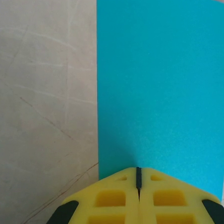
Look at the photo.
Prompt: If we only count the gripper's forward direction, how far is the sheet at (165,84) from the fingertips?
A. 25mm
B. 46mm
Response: A.

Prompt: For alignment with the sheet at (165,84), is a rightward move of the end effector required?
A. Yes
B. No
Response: A.

